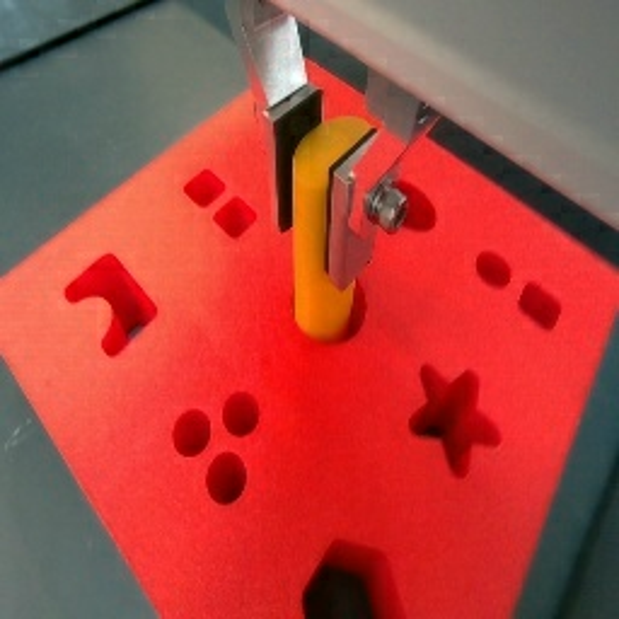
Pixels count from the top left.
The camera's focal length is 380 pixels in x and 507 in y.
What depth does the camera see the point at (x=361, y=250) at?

5.6in.

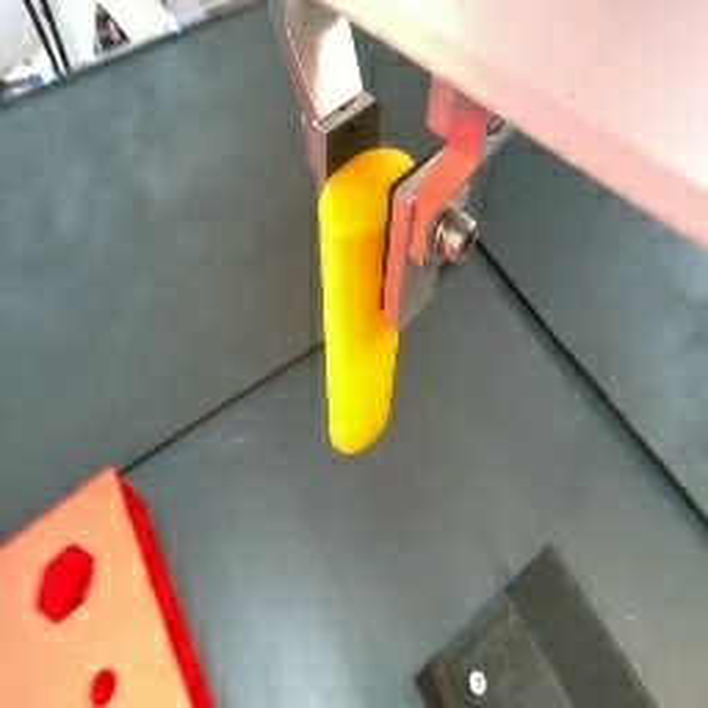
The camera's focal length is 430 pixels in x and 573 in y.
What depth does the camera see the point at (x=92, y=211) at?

12.3in.

